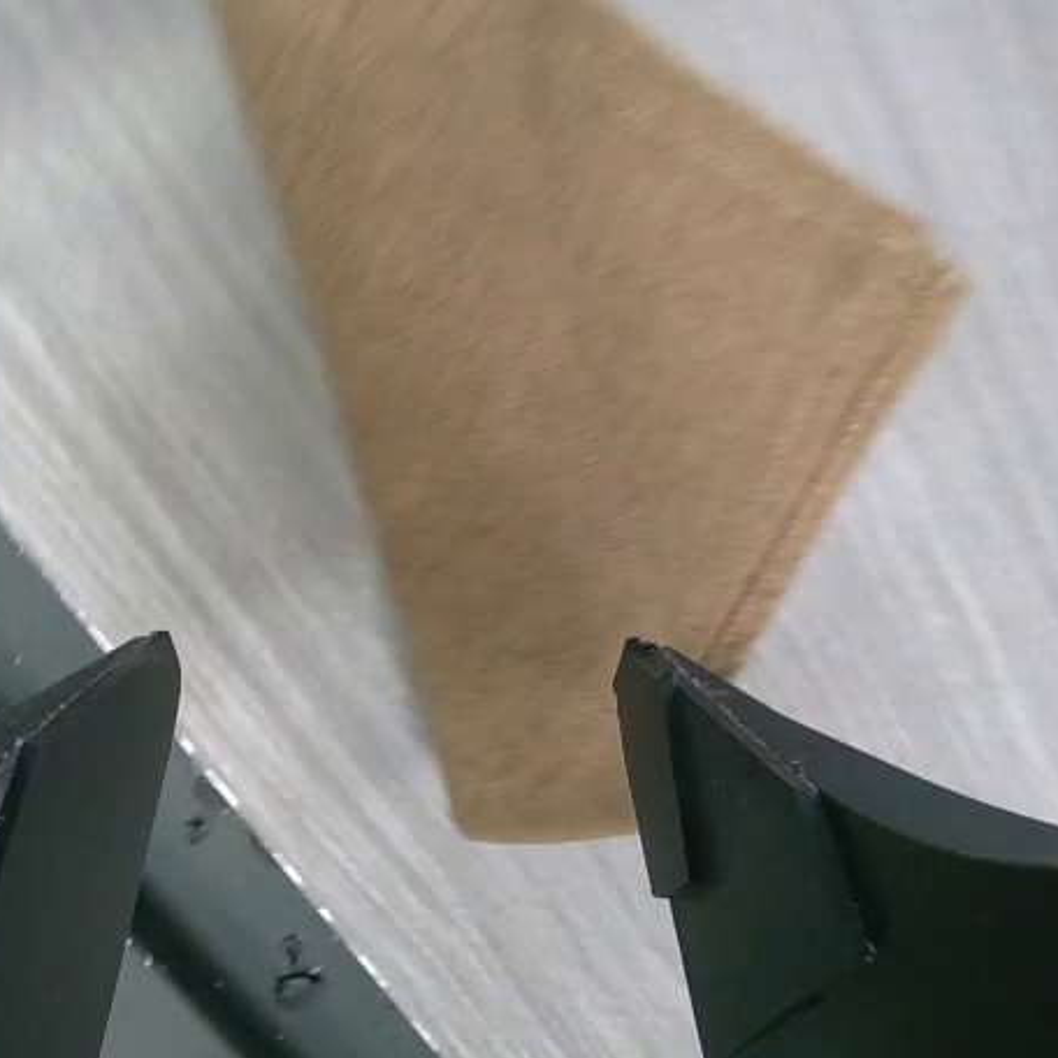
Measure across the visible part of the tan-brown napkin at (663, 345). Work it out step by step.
Physical size ≈ 15.9 cm
Edge pixels: (351, 437), (945, 262)
Size in pixels = sqrt((945 - 351)^2 + (437 - 262)^2) = 619 px
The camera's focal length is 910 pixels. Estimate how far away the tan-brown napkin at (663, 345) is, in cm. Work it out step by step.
Distance from the camera = focal length * physical size / size in pixels = 910 * 15.9 / 619 = 23.4 cm
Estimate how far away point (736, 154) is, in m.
0.22
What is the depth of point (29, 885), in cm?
9.3
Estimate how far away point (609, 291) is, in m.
0.22
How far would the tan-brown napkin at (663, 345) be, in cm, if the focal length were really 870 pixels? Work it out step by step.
Distance from the camera = focal length * physical size / size in pixels = 870 * 15.9 / 619 = 22.3 cm
